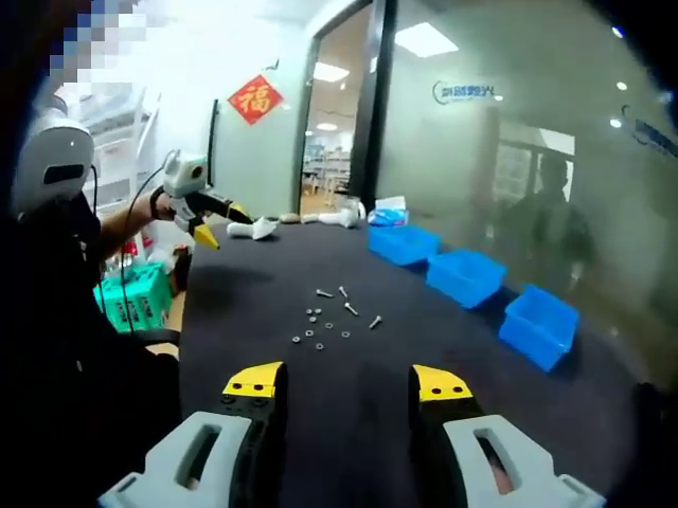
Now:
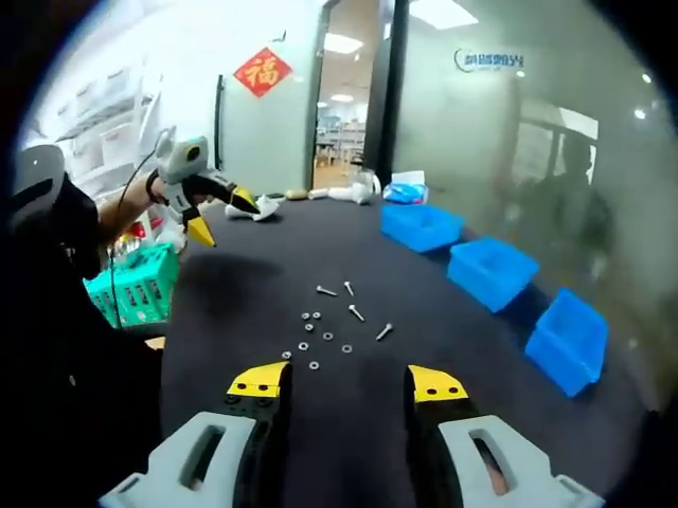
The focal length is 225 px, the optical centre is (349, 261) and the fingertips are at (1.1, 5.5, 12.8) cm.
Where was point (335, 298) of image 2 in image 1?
[331, 300]
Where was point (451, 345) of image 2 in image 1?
[434, 336]
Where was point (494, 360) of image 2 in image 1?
[472, 344]
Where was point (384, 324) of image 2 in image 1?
[374, 316]
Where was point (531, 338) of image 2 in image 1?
[503, 324]
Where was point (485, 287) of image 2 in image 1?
[459, 287]
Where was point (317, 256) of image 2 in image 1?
[313, 268]
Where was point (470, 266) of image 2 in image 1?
[446, 270]
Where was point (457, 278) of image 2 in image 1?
[435, 283]
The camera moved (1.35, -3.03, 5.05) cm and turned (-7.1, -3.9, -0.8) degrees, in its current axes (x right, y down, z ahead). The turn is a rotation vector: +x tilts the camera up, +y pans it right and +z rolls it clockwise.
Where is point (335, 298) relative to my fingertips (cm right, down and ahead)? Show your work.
Same point in image 1: (331, 300)
Lens distortion: small
Without the rotation = (331, 300) rotated by (7.1, 3.9, 0.8) degrees = (346, 272)
Disparity in y = 272 - 298 = -26 px
Pixels from centre = 272 - 261 = 11 px
Depth = (focal length · move down - pixels from centre · move ahead) / disparity = (225 · (-3.03) - 11 · 5.05) / (-26) = (-681.75 - 55.55) / (-26) = -737.3 / (-26) = 28.4 cm
Right of the camera = (x - centre x) · depth / focal length = (335 - 349) · 28.4 / 225 = -1.8 cm
Down from the camera = (y - centre y) · depth / focal length = (298 - 261) · 28.4 / 225 = 4.7 cm
Offset = (right, down, depth) - fingertips = (-1.8, 4.7, 28.4) - (1.1, 5.5, 12.8) = (-2.9, -0.8, 15.6) cm
Between the fingers? no
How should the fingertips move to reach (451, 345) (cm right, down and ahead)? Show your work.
Same point in image 1: (434, 336)
Lens distortion: too large to triangulate
Estimated depth ≈ 22.5 cm
Right of the camera ≈ 11.7 cm
Down from the camera ≈ 9.6 cm
Offset = (right, down, depth) - fingertips = (11.7, 9.6, 22.5) - (1.1, 5.5, 12.8) = (10.6, 4.1, 9.7) cm
Between the fingers? no
